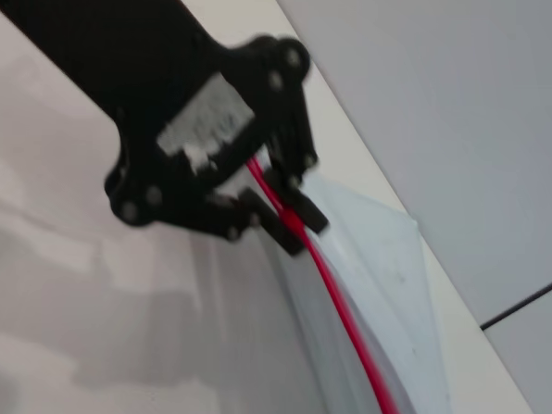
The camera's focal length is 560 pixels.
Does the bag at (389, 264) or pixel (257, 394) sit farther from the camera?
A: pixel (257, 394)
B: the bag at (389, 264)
B
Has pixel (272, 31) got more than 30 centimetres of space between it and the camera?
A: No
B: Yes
B
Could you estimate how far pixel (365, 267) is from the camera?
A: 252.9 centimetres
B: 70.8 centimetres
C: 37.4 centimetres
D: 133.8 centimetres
C
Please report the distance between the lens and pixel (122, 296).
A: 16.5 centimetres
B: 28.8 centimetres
B
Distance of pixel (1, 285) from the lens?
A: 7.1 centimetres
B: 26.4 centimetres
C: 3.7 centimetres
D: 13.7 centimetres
B
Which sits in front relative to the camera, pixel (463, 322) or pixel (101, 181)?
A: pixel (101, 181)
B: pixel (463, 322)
A
